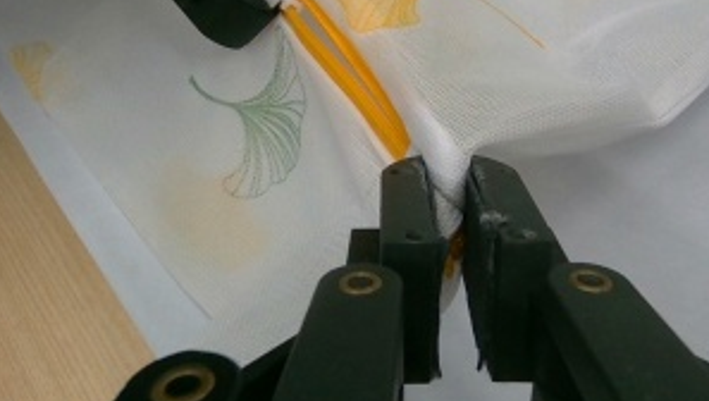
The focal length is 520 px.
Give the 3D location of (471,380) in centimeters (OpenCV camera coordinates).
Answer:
(3.2, 4.9, 14.0)

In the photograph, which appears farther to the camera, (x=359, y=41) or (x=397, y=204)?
(x=359, y=41)

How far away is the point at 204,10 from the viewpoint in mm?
167

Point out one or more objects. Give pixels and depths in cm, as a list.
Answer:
- zipper [356, 79]: 13.6 cm

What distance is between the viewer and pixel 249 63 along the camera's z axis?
0.20 meters

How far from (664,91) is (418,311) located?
123mm

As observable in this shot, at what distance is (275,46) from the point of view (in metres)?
0.20

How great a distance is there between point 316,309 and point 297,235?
11.2 cm

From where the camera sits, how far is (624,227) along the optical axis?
0.15 m

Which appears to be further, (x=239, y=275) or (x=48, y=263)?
(x=48, y=263)

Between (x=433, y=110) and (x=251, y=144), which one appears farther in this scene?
(x=251, y=144)

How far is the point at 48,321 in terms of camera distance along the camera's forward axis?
217 mm

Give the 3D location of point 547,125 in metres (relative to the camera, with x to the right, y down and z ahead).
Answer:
(0.049, -0.019, 0.126)

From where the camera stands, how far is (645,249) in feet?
0.47

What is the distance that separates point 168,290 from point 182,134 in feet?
0.20

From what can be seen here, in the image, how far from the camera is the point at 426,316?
0.08m

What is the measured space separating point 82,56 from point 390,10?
0.17 meters

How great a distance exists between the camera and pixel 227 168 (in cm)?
19.6
